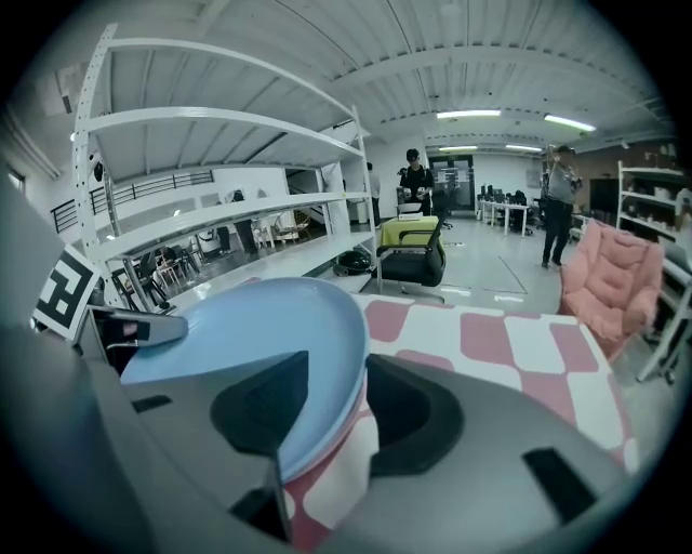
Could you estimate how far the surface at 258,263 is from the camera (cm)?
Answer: 113.6
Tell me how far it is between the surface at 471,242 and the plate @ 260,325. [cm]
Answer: 375.8
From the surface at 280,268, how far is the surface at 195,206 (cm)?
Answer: 596.4
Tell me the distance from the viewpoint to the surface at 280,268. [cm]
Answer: 94.1
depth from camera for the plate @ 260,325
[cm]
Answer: 17.5
